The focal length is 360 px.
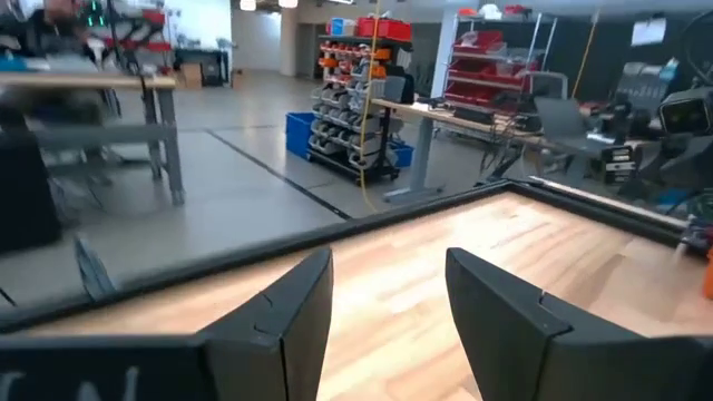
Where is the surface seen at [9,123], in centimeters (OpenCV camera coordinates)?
(-202.6, -46.7, 206.8)

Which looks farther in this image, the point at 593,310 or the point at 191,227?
the point at 191,227

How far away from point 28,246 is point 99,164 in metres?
0.822

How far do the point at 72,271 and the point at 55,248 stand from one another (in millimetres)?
276

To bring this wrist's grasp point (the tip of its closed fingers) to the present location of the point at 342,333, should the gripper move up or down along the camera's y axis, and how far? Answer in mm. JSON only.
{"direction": "down", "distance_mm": 110}

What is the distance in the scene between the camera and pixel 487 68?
4806 mm

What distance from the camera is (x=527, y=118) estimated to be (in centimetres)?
215.3

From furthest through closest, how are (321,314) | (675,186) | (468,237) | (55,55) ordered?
(55,55)
(468,237)
(675,186)
(321,314)

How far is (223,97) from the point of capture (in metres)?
5.669

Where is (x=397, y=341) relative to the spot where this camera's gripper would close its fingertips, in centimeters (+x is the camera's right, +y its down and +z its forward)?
(2.7, 11.6, 24.4)

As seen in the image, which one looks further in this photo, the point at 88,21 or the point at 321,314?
the point at 88,21

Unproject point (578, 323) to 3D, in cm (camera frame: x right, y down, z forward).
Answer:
(3.8, 2.1, 6.1)

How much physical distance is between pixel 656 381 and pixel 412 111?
285.3 centimetres

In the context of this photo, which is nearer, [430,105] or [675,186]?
[675,186]

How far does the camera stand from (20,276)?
1659 millimetres

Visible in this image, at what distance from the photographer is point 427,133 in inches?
129.83

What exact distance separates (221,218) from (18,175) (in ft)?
3.476

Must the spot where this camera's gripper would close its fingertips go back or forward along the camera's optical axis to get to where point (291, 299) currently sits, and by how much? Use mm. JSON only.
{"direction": "back", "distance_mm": 36}

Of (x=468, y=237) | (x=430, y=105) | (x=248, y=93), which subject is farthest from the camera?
(x=248, y=93)

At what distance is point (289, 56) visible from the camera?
5.709 meters

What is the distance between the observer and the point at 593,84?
159.01 inches

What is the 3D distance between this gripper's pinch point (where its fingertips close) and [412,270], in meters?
0.377

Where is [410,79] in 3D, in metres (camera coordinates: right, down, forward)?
(0.412, -1.009, 2.925)

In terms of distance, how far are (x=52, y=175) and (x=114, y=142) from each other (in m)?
0.485

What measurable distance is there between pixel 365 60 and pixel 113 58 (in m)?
1.909

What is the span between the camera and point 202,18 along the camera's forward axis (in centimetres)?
517.9

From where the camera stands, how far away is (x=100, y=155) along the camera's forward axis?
99.00 inches
